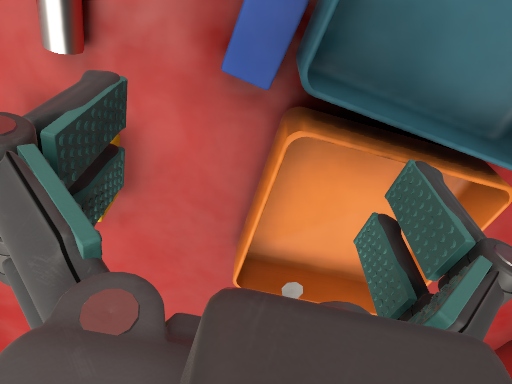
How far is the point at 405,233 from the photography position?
0.391 ft

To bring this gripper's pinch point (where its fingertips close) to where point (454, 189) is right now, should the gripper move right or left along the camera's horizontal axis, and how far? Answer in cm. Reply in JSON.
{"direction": "right", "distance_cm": 12.7}

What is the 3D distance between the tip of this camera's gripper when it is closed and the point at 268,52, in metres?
0.057

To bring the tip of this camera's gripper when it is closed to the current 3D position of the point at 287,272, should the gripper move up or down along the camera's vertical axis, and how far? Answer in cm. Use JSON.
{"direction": "down", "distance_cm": 7.1}

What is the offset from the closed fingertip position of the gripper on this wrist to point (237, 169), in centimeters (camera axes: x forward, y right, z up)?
(6.9, -1.3, 0.6)

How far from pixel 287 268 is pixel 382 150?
0.424 ft

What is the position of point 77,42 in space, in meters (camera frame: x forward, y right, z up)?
(0.150, -0.085, 0.071)

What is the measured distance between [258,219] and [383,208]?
9.2 cm

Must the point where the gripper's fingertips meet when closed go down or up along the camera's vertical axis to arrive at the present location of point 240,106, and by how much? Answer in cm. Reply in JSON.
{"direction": "up", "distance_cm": 4.0}

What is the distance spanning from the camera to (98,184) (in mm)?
113

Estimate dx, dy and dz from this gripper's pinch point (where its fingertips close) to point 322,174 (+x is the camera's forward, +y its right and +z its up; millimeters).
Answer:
(66, 41, 3)

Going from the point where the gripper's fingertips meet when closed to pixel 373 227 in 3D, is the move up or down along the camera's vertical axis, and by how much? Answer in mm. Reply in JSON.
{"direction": "down", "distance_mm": 25}

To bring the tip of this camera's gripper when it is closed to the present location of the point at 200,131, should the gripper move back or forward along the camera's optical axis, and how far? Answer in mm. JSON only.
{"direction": "forward", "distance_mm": 54}

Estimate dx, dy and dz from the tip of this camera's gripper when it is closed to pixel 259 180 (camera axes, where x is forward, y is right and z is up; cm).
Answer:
(7.4, 0.1, -0.1)

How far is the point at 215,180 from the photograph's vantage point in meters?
0.211

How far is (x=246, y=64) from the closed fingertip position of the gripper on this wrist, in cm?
5.4

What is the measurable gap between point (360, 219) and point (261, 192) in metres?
0.083

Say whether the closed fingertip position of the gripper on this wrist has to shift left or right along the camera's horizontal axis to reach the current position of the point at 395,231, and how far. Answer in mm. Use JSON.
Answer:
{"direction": "right", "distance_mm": 59}

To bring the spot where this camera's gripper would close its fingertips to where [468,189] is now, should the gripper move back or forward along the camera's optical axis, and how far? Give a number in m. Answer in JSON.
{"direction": "forward", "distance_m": 0.063}

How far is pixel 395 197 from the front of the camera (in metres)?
0.132
